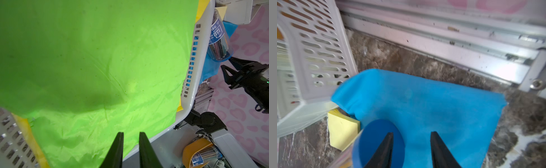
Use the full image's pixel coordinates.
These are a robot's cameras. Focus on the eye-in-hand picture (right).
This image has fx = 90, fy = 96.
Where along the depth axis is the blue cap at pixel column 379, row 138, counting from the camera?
About 12.0 cm.
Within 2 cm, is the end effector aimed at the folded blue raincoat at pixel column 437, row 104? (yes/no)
No.
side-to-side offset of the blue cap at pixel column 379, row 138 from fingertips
Left: 4.1 cm.
